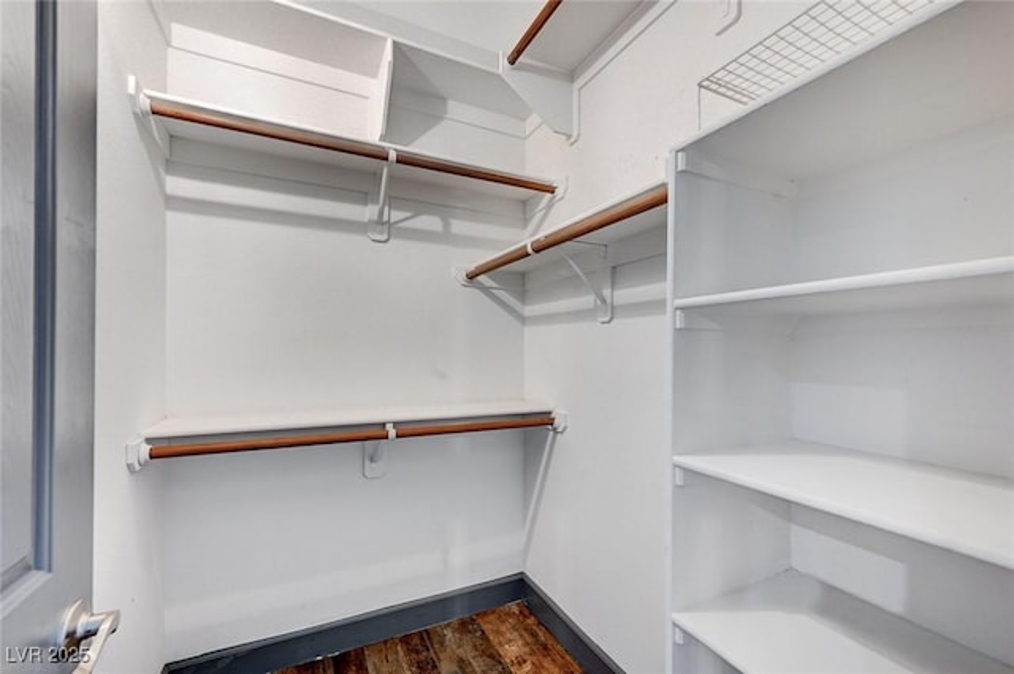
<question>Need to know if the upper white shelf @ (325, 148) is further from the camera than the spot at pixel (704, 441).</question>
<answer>yes</answer>
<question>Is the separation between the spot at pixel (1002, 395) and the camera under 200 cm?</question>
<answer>yes</answer>
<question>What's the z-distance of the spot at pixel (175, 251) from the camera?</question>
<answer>It's 170 cm away.</answer>
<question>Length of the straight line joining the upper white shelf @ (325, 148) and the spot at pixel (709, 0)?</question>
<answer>Estimated: 118 cm.</answer>
